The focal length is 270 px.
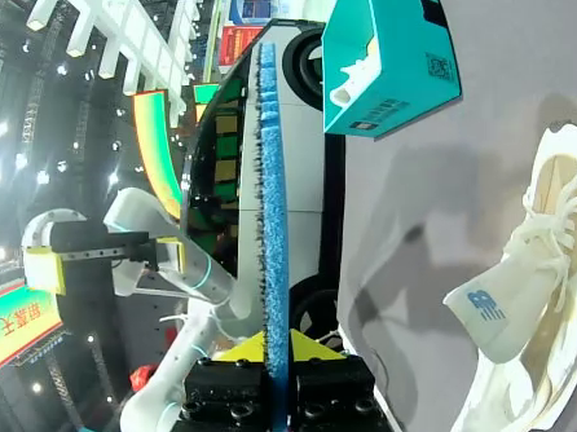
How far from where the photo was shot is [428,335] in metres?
0.395

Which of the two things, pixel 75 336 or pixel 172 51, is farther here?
pixel 172 51

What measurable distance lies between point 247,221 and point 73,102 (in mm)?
4522

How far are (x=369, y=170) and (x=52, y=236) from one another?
0.721 m

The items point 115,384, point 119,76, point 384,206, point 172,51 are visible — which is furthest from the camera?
point 172,51

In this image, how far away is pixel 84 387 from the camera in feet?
11.656

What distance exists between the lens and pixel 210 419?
0.061 metres

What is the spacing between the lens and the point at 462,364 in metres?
0.292

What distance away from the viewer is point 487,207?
0.289m

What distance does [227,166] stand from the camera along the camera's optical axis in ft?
9.043

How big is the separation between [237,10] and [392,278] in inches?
268.17

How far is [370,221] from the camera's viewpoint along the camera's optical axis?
2.357 feet

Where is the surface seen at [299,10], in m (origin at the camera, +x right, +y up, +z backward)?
(0.272, 4.352, -4.618)

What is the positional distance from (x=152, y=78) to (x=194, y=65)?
3.795 feet

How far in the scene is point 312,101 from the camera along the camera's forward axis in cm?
264.7

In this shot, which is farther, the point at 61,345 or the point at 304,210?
the point at 61,345

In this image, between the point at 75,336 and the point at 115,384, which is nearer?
the point at 75,336

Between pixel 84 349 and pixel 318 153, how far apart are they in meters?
5.571

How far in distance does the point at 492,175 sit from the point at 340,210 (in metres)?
2.446

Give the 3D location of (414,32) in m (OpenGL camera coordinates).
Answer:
(0.187, 0.273, -0.308)

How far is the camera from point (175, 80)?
592.1cm

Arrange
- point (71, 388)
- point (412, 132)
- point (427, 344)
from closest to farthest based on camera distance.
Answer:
point (427, 344) → point (412, 132) → point (71, 388)

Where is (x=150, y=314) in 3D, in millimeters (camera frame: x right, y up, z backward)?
(-3227, -2287, -5550)
